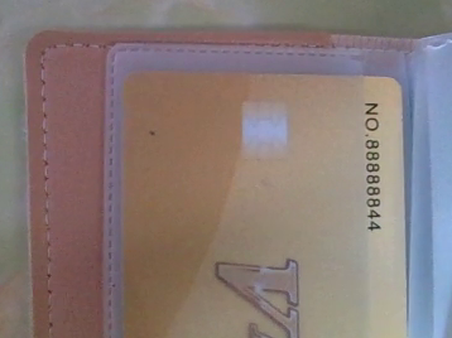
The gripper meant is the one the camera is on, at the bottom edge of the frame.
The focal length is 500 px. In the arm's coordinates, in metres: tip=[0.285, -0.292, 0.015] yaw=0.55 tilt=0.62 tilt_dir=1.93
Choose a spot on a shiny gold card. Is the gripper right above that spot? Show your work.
Shiny gold card: pixel (240, 293)
Going straight down, the gripper lands at: (220, 333)
Gap right in the image ≈ 0.003 m
Gap up in the image ≈ 0.007 m
Image right, in the arm's axes = (cos(yaw), sin(yaw)) = (cos(0.55), sin(0.55)) = (0.853, 0.523)
Image up, in the arm's axes = (-sin(yaw), cos(yaw)) = (-0.523, 0.853)
Move = gap right × image right + gap up × image up = 0.003 × (0.853, 0.523) + 0.007 × (-0.523, 0.853) = (-0.001, 0.008) m
Goal = tip + move = (0.285, -0.292) + (-0.001, 0.008) = (0.284, -0.284) m
Distance to move = √((-0.001)² + 0.008²) = 0.008 m
Lined up (within 0.02 m)? 0.008 < 0.02, so yes
